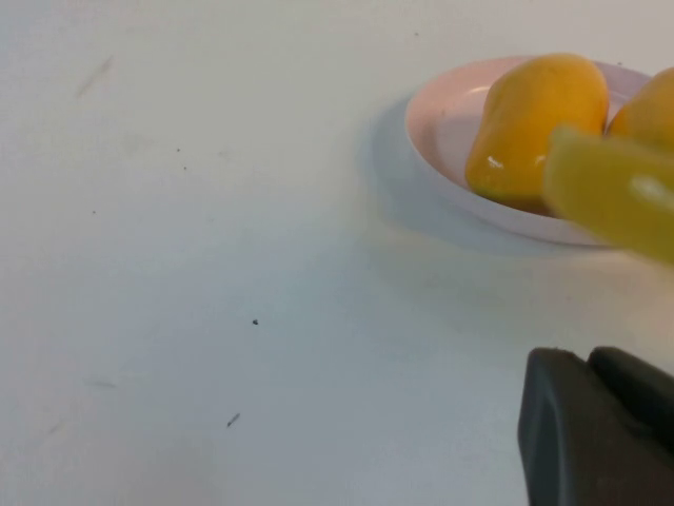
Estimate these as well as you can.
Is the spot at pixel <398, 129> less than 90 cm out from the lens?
yes
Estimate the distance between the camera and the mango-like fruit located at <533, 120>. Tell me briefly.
Close to 31.3 cm.
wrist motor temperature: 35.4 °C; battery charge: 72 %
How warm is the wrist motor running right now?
The wrist motor is at 35.4 °C.
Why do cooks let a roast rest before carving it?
Resting lets the juices settle back into the meat, so less runs out when it's cut.
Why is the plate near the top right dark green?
The plate isn't dark green; it's pale pink.
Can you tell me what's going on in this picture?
A pale pink plate holding rounded yellow-orange items that look like mangoes sits at the upper right of a whitish surface, with a blurry yellow object in front of it and dark gripper fingers at the lower right.
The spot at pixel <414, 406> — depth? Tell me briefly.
Around 25.3 cm.
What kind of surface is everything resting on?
A whitish, scuffed flat surface
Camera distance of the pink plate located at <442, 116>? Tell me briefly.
Approximately 40.7 cm.
